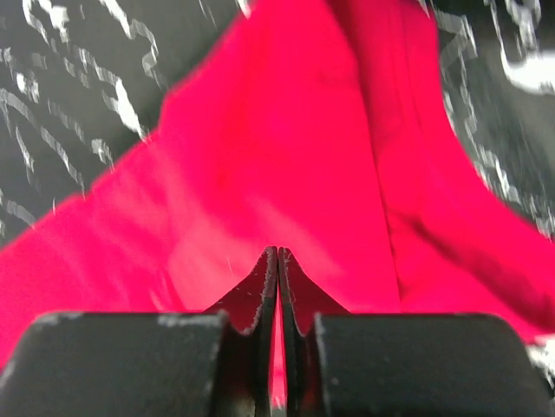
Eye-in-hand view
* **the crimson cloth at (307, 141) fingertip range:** 7.2 centimeters.
